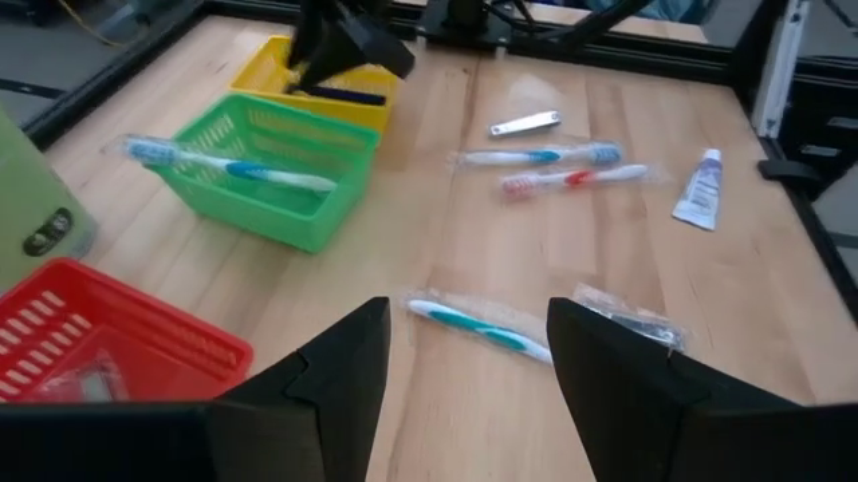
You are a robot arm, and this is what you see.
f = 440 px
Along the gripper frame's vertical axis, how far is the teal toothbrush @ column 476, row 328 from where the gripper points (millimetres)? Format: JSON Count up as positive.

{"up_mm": -108}

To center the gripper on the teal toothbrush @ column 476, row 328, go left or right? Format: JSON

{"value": "right"}

